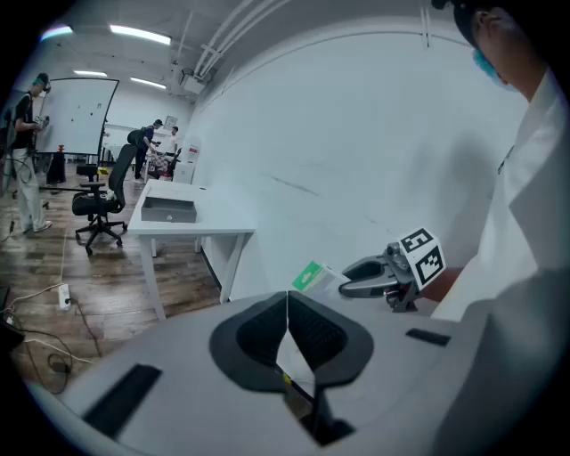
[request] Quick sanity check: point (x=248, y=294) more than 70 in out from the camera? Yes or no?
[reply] No
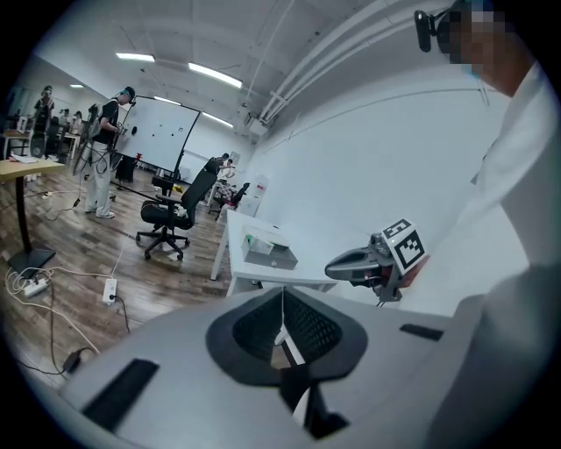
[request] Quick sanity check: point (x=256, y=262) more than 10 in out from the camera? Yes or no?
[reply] Yes
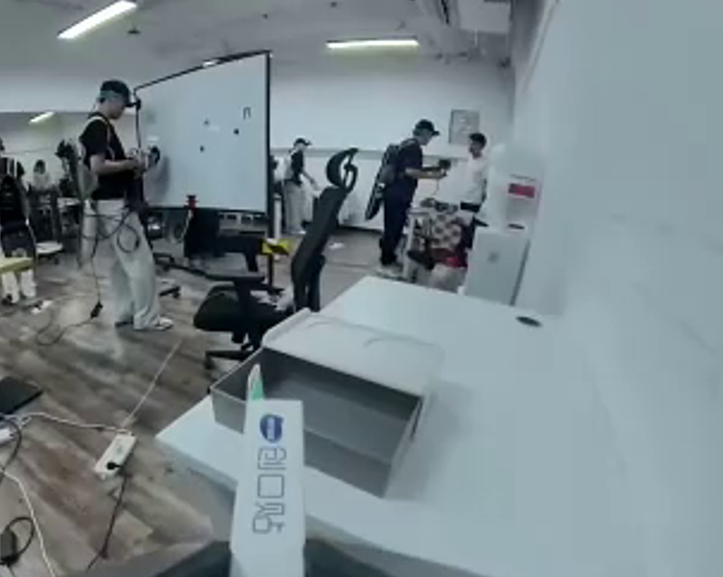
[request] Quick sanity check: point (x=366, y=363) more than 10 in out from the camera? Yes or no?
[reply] Yes
